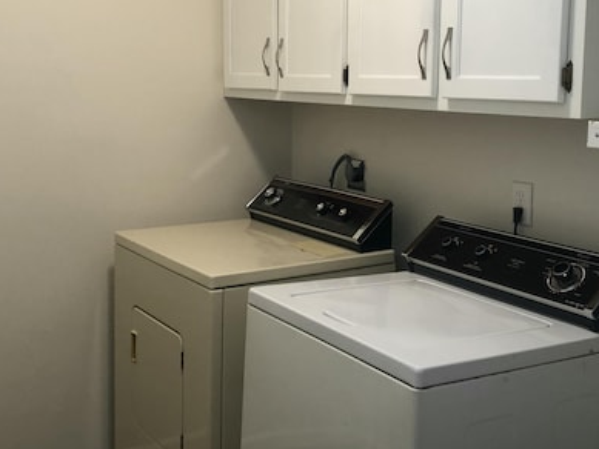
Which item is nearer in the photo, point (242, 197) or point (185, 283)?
point (185, 283)

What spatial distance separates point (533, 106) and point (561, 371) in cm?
59

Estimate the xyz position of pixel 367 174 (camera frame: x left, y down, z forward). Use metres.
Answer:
(-0.24, -0.18, 2.80)

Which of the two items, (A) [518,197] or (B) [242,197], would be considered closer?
(A) [518,197]

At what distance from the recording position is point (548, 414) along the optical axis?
5.48 feet

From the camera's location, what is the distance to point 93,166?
281 centimetres

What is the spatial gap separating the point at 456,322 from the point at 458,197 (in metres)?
0.69

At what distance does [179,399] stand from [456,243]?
3.08 feet

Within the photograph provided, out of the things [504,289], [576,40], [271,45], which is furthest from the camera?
[271,45]

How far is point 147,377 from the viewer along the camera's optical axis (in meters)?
2.64

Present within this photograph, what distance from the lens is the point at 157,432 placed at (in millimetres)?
2572

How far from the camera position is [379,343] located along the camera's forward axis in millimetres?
1634

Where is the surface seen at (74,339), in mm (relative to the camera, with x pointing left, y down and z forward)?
(793, 402, 2888)

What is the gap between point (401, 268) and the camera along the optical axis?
2.63m

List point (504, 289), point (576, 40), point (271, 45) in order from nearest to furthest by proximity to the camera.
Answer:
point (576, 40)
point (504, 289)
point (271, 45)

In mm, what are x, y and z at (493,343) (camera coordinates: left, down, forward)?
(-405, 248, 1655)

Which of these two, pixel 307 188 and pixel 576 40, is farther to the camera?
pixel 307 188

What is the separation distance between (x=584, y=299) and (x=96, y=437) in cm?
191

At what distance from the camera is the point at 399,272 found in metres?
2.33

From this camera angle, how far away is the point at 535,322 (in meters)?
1.83

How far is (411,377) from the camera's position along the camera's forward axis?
1506mm

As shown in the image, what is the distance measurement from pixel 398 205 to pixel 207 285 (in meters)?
0.80

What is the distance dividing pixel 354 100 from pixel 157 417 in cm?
117
